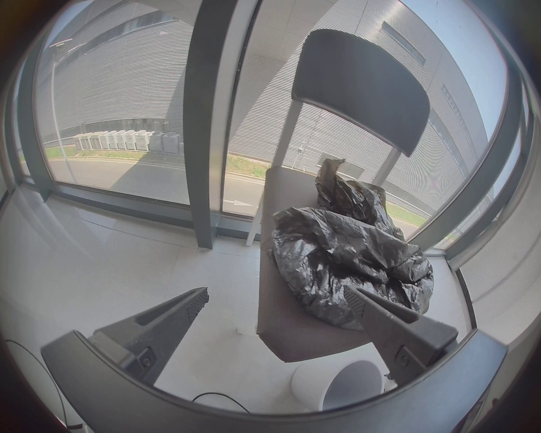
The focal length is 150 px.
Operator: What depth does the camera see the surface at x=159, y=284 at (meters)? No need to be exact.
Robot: 0.44
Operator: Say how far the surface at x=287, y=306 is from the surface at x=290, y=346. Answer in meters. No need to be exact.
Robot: 0.04
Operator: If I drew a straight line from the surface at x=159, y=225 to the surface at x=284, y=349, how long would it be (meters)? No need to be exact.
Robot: 0.74
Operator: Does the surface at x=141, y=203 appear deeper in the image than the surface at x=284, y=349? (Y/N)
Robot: Y
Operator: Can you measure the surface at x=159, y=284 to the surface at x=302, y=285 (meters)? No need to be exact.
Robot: 0.59
